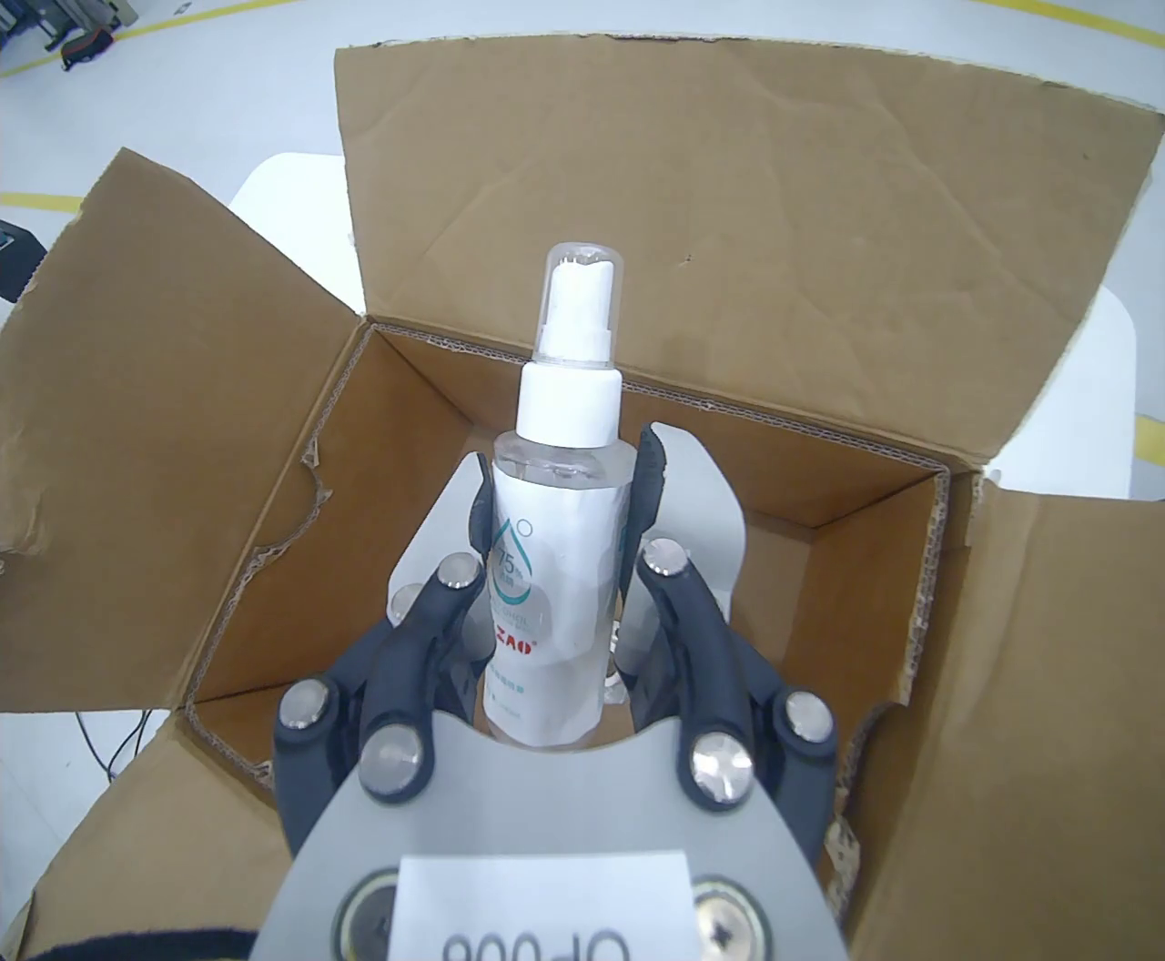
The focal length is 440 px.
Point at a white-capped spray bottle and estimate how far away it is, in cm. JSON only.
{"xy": [564, 469], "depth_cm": 10.8}
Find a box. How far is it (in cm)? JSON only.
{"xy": [867, 251], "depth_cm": 14.3}
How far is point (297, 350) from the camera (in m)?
0.223
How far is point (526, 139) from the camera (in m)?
0.169
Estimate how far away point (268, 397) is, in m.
0.215
